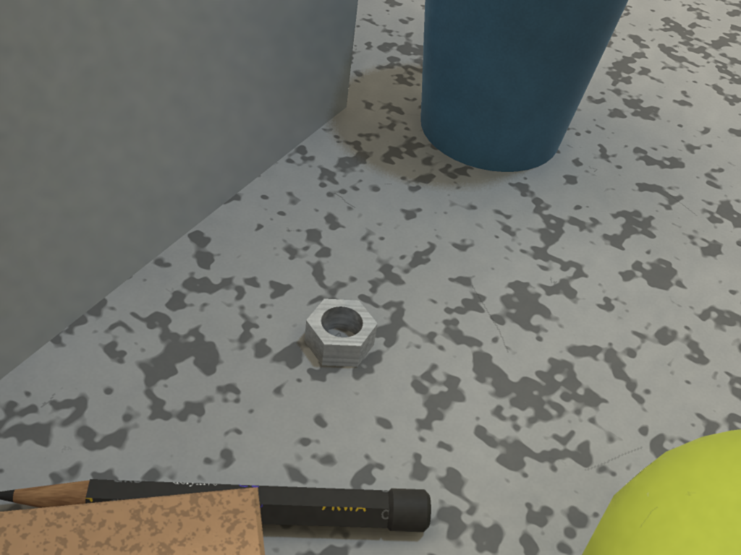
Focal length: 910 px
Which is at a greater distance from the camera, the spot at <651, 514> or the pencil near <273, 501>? pencil near <273, 501>
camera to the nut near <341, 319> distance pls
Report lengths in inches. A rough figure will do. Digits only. 10
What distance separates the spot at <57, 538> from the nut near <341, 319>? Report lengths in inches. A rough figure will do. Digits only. 5
